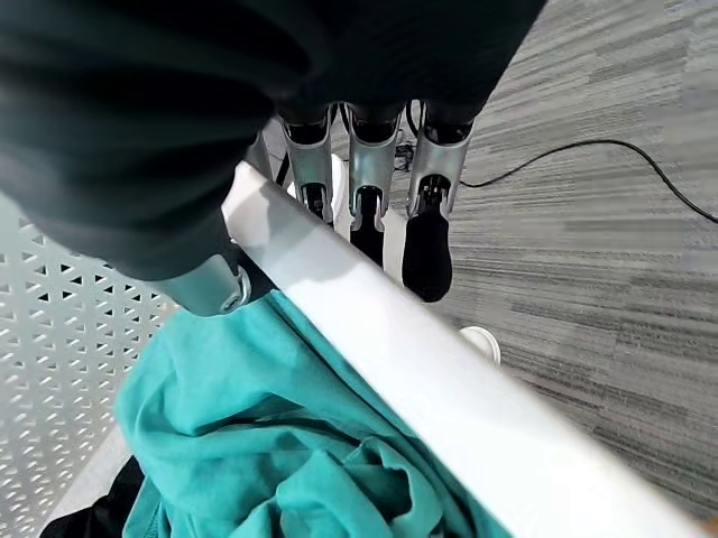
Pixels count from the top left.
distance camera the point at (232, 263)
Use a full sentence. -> The distance between the lens and the point at (232, 263) is 3.7 in.
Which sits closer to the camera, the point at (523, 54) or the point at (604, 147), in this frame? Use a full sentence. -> Of the point at (604, 147) and the point at (523, 54), the one nearer the lens is the point at (604, 147).
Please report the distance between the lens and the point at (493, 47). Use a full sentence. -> The point at (493, 47) sits 2.7 in from the camera.
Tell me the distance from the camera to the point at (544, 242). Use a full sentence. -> Relative to the camera, the point at (544, 242) sits at a depth of 30.7 in.
